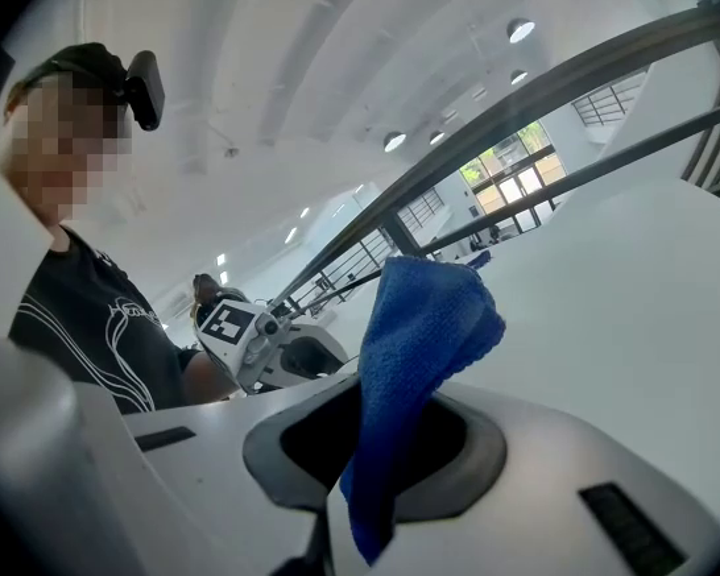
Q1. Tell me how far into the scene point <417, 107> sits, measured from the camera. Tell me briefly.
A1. The distance from the camera to point <417, 107> is 430.4 cm.

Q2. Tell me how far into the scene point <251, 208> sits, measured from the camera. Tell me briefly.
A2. The distance from the camera to point <251, 208> is 374.8 cm.

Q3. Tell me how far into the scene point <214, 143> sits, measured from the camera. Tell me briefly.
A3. The distance from the camera to point <214, 143> is 248.3 cm.

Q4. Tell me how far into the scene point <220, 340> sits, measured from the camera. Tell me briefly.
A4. The distance from the camera to point <220, 340> is 21.2 cm.

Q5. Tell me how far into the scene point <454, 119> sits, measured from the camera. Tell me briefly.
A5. The distance from the camera to point <454, 119> is 454.6 cm.

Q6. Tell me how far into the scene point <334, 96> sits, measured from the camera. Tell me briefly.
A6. The distance from the camera to point <334, 96> is 304.7 cm.

